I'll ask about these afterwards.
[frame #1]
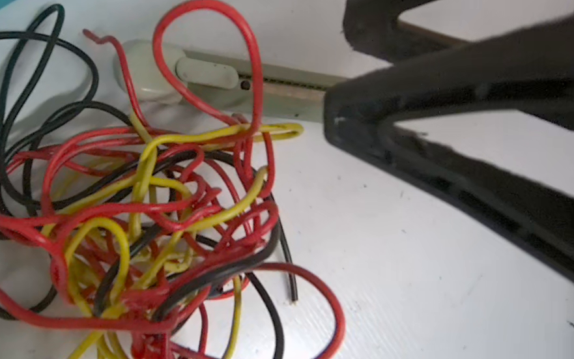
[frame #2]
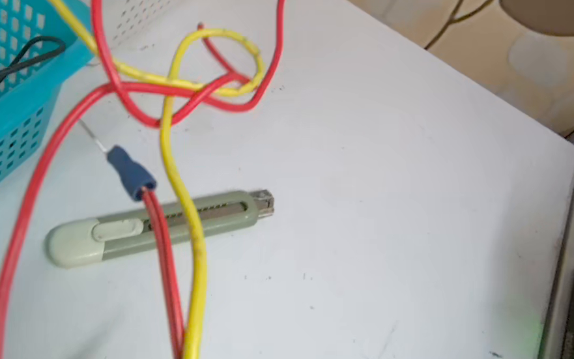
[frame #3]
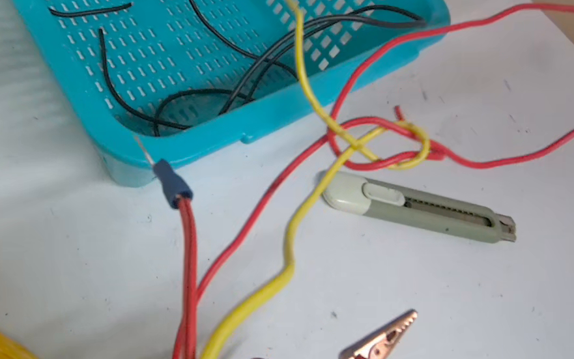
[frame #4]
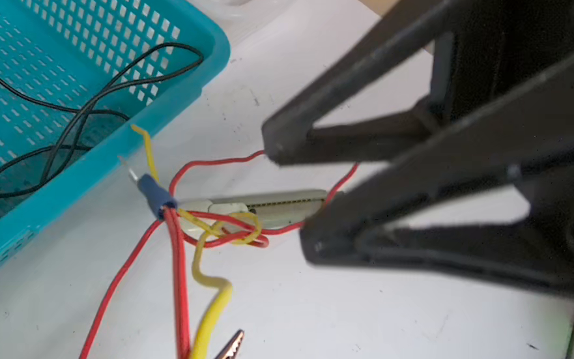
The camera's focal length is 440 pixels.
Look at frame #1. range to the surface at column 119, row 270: 0.133 m
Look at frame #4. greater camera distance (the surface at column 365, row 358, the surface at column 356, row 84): the surface at column 365, row 358
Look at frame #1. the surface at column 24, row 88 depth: 0.171 m
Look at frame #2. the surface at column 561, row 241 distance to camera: 0.449 m
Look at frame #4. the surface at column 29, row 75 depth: 0.346 m
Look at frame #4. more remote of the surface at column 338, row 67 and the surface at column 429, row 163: the surface at column 338, row 67
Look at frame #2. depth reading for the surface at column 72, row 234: 0.262 m
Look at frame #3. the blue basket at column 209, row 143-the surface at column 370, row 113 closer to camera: the blue basket at column 209, row 143
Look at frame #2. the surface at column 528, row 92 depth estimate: 0.597 m
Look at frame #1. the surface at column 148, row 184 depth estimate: 0.149 m
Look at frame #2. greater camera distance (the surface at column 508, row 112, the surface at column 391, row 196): the surface at column 508, row 112
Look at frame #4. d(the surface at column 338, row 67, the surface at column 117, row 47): 0.287 m
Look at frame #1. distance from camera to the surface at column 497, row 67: 0.086 m
